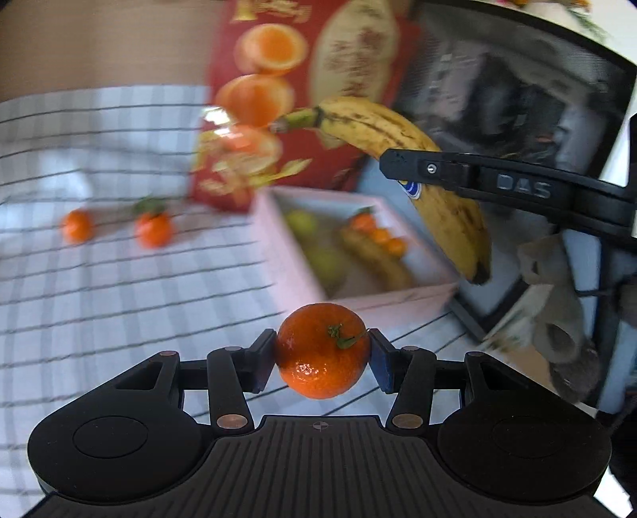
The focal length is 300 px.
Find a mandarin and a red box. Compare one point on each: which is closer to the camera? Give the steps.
Mandarin: pixel (321, 351), depth ≈ 12.1 cm
Red box: pixel (311, 80), depth ≈ 32.3 cm
Comparison: 12.1 < 32.3
Closer to the camera: mandarin
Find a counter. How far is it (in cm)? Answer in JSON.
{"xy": [99, 287], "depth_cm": 24.8}
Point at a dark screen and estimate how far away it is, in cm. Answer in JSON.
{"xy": [517, 99], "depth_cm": 34.3}
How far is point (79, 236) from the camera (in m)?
0.264
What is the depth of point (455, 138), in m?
0.394
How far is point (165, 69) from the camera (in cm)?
30.7
